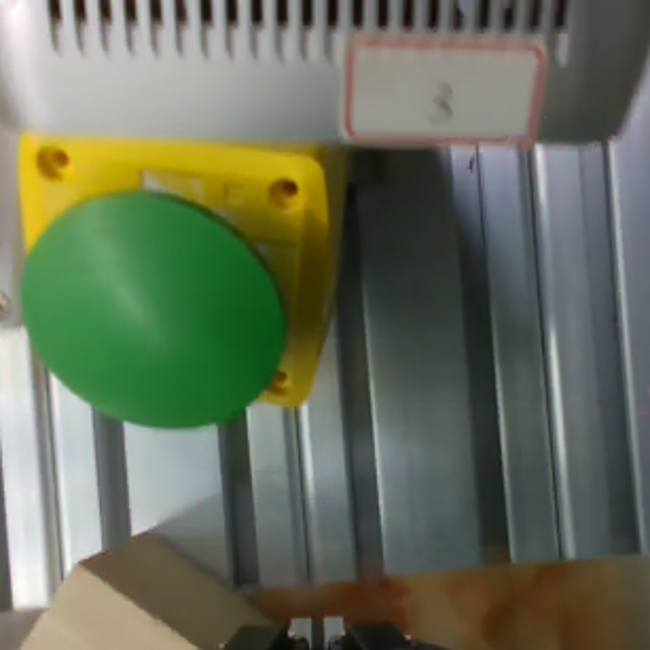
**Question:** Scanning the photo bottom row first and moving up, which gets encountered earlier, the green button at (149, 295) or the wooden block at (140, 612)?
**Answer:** The wooden block

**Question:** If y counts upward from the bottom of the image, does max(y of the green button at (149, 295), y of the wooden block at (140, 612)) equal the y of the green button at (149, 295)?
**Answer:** Yes

